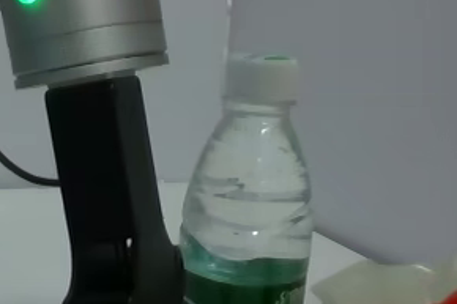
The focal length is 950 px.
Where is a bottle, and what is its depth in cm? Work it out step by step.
Position in the image: (248, 221)
Edges: (182, 243), (309, 256)
Apparent size = √((309 − 182)² + (256 − 243)²) = 128 px
Actual size ≈ 5.6 cm
Depth = focal length × actual size ÷ apparent size = 950 × 5.6 ÷ 128 = 41.6 cm
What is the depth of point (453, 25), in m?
0.654
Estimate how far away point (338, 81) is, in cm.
76.7
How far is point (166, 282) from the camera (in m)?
0.346
